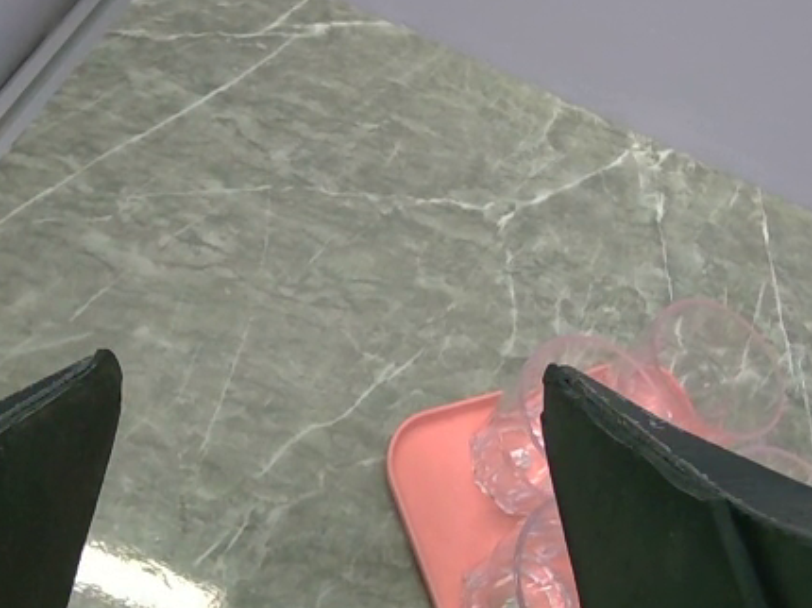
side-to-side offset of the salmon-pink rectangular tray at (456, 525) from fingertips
right 6.0 centimetres
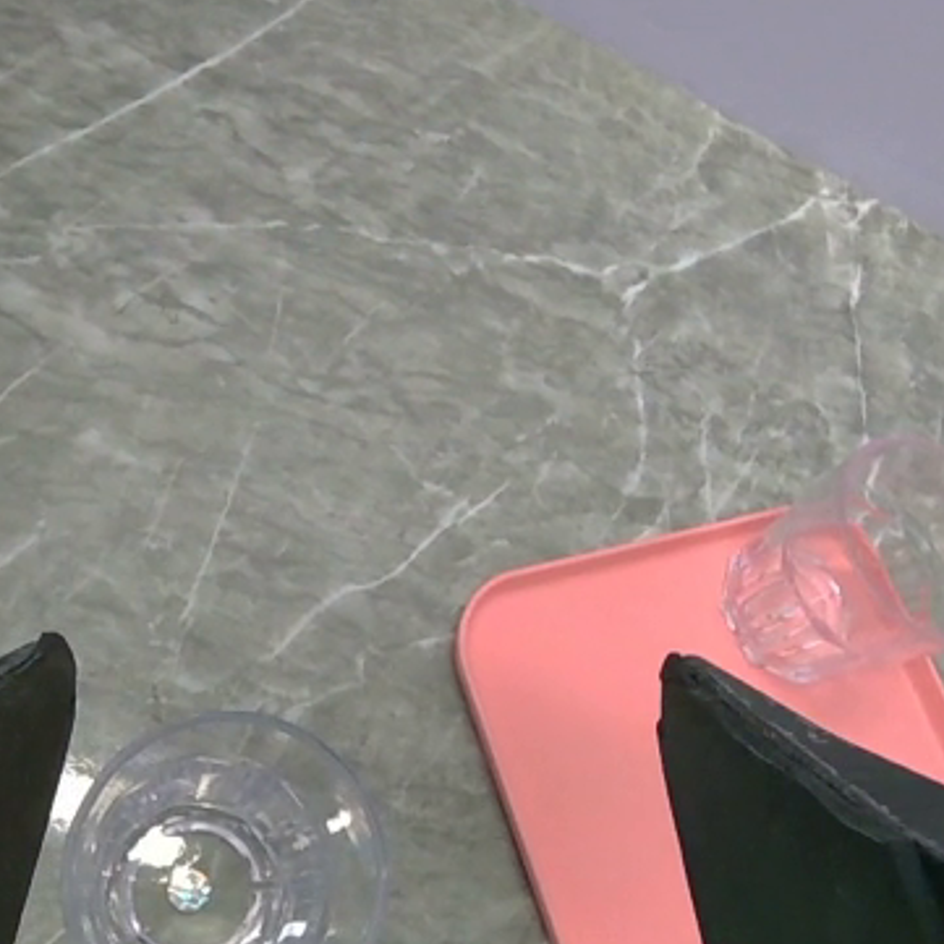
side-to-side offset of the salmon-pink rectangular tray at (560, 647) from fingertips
right 6.7 centimetres
